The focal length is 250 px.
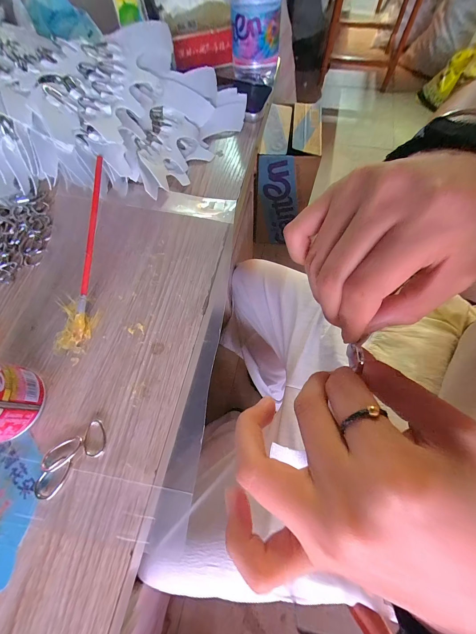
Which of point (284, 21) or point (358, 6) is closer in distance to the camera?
point (284, 21)

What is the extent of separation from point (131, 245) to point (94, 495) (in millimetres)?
245

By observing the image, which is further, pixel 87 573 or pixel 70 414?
pixel 70 414

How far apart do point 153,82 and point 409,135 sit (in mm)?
1627

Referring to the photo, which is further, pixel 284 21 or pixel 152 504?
pixel 284 21

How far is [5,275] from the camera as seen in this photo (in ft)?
0.933

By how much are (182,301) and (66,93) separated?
27.2 centimetres

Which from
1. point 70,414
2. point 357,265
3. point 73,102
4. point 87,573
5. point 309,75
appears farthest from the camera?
point 309,75

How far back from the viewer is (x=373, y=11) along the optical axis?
2.881 feet

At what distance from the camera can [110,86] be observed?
29.9 centimetres

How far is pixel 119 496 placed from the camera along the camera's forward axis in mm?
194

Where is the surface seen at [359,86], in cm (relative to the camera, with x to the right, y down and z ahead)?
(54.7, -104.3, 112.8)

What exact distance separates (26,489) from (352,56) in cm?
151.9

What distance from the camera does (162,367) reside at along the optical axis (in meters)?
0.237

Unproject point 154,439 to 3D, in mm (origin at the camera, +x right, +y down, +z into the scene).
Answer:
(-71, 104, 212)

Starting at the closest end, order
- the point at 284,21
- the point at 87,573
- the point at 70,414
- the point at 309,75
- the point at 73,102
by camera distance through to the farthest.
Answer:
1. the point at 87,573
2. the point at 70,414
3. the point at 73,102
4. the point at 284,21
5. the point at 309,75

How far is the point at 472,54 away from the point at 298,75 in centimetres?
76.2

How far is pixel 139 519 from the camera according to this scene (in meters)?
0.189

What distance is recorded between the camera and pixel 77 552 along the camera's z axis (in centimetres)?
18.2

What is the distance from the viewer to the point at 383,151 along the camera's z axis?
1.326 metres

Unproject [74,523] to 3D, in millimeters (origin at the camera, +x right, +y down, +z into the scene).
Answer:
(-124, 157, 189)

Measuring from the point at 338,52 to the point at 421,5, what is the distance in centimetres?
74.9

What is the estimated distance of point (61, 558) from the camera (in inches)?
7.15
